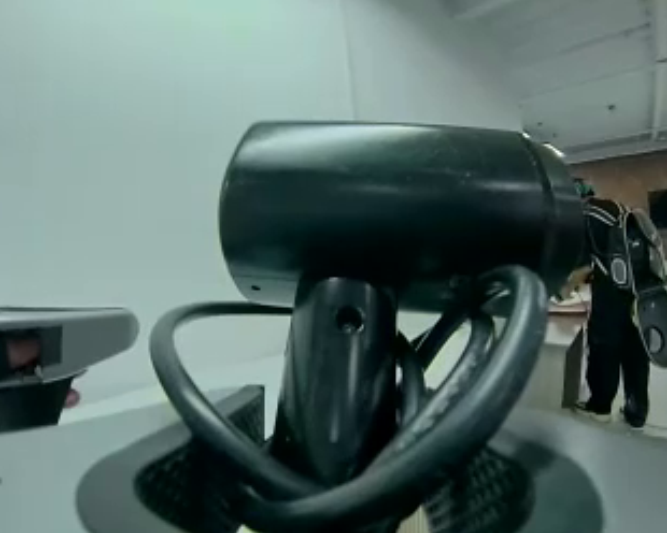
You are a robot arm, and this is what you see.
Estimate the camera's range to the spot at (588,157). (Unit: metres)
approx. 5.194 m

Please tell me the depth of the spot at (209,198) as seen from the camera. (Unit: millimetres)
approx. 790 mm

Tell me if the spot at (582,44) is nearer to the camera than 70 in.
no

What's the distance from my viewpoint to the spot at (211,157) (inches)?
approx. 30.9 in

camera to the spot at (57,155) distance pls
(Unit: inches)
approx. 21.3 in

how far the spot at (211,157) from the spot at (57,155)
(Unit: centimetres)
approx. 37.2 cm

